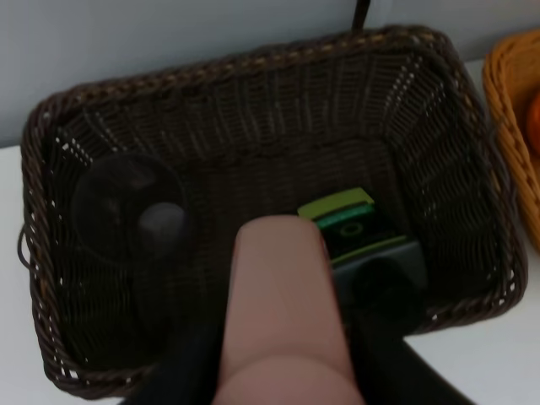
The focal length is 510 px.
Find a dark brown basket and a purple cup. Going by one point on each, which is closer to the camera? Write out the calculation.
Dark brown basket: at (472, 110), depth ≈ 34.8 cm
Purple cup: at (131, 211), depth ≈ 44.3 cm
Compare the depths: 34.8 < 44.3
Closer to the camera: dark brown basket
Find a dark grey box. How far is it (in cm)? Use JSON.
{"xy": [372, 252], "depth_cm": 35.2}
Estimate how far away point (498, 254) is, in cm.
33.3
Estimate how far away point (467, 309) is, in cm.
32.4
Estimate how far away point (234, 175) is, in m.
0.45
